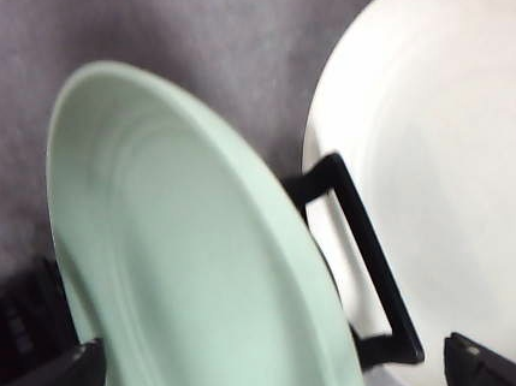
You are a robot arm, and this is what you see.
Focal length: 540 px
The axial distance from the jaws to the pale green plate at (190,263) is 3 in.
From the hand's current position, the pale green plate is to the left.
